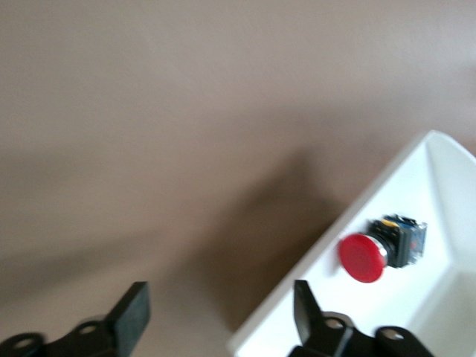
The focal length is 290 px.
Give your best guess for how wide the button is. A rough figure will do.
5 cm.
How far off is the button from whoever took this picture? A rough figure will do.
26 cm.
